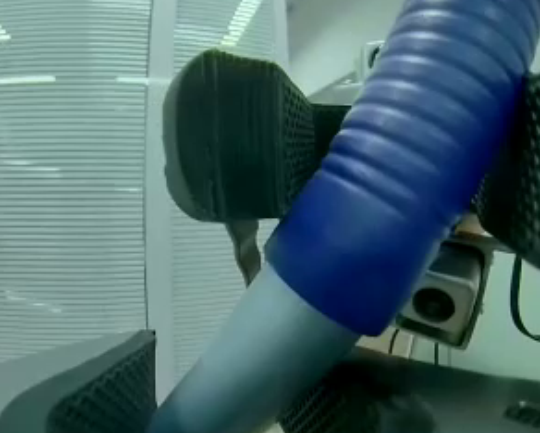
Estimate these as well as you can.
> How far away does point (30, 348) sit from the point where this was shot? No need to be exact. Use a full sentence.
Point (30, 348) sits 78 cm from the camera.
> Could you work out the distance between point (15, 317) and point (117, 13)? No need to be exact. Use a full sentence.
distance from point (15, 317) to point (117, 13) is roughly 123 cm
> camera to point (208, 23) distance pls
No need to be exact. Use a full sentence.
The camera sees point (208, 23) at a depth of 92 cm.
> Point (121, 319) from point (19, 15), distance? No need to be exact. Use a full sentence.
The distance separating point (121, 319) and point (19, 15) is roughly 124 cm.
> Estimate the camera's range to point (19, 15). No need to be exact. Use a full sentence.
The distance between the lens and point (19, 15) is 61 cm.
> Distance from point (202, 45) to point (30, 348)? No need to be exact. Use a full sentence.
Taking depth into account, point (30, 348) and point (202, 45) are 137 cm apart.
> I want to know how far point (15, 317) is from the camera. No need to be exact. Use a full sentence.
From where the picture was taken, point (15, 317) is about 75 cm away.
> camera to point (121, 319) distance pls
No need to be exact. Use a full sentence.
In camera coordinates, point (121, 319) has a depth of 93 cm.
